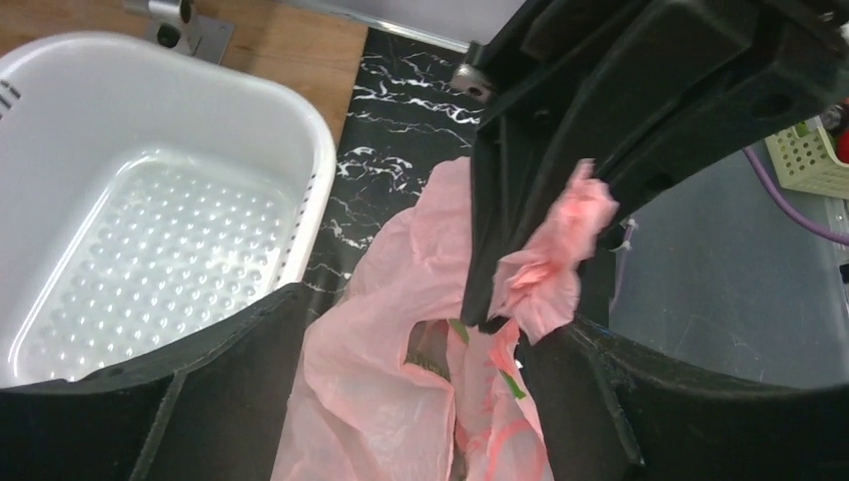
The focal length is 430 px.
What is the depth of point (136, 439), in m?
0.060
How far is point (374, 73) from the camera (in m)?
0.612
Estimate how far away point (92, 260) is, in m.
0.445
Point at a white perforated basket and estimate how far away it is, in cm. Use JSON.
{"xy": [812, 172], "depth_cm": 63.3}
